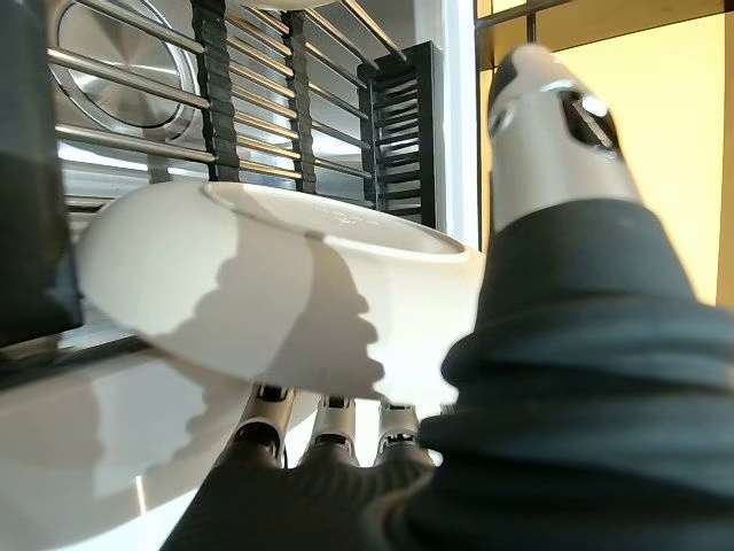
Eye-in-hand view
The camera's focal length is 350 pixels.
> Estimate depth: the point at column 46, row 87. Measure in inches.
around 3.2 in
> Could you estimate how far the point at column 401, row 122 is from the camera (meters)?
around 0.342 m
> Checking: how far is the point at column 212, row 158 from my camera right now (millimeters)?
around 204 mm
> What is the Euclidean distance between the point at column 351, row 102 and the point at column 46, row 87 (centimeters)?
around 29.2 cm
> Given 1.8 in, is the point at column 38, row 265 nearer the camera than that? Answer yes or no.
no
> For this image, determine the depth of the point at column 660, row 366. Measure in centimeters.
around 4.5 cm
